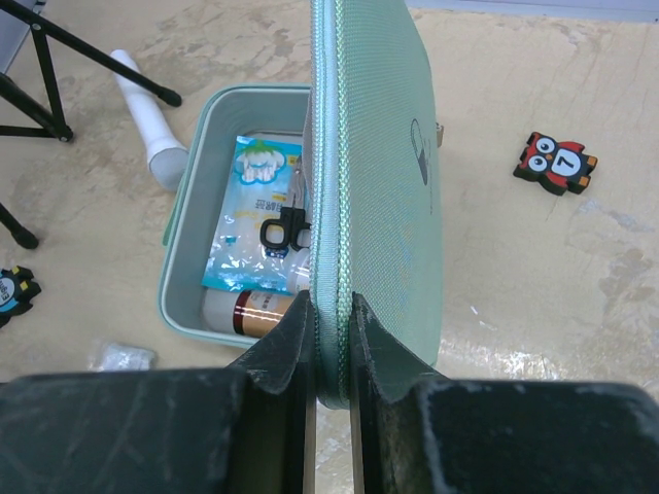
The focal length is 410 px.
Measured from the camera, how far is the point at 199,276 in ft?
1.30

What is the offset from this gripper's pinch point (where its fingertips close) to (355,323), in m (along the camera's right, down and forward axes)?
(0.006, 0.001, -0.039)

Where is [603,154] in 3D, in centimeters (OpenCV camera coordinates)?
(28.2, -10.4, 42.4)

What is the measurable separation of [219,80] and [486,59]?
1.091 feet

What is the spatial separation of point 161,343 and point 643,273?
19.07 inches

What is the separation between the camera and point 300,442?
5.5 cm

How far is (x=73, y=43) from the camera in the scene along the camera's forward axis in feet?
1.32

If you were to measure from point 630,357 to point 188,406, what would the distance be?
0.44m

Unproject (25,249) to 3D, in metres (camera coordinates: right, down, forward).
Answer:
(-0.374, -0.005, 0.479)

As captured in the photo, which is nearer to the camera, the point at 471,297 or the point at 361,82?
the point at 361,82

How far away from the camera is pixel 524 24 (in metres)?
0.49

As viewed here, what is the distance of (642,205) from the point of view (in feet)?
1.32

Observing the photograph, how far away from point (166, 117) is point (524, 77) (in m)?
0.44

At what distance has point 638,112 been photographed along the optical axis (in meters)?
0.43

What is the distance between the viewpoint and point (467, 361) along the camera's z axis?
378mm

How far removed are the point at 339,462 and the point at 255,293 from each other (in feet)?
0.56

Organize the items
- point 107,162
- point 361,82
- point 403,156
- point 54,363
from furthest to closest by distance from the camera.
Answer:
point 107,162
point 54,363
point 403,156
point 361,82

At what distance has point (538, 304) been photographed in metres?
0.39

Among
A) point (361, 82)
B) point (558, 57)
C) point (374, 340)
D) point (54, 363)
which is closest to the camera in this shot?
point (374, 340)

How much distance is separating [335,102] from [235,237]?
12.23 inches

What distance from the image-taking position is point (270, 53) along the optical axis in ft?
1.72

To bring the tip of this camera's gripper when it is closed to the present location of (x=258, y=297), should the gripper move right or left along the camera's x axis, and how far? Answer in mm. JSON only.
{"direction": "left", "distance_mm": 71}

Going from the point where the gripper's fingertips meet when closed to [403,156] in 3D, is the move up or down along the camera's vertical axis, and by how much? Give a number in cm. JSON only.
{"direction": "up", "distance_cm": 6.2}

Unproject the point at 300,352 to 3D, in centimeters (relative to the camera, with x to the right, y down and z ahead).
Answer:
(-0.8, 2.2, 8.8)

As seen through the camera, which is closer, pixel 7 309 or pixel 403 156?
pixel 403 156

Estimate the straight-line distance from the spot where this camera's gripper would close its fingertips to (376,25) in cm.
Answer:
11.2

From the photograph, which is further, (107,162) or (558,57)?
(107,162)
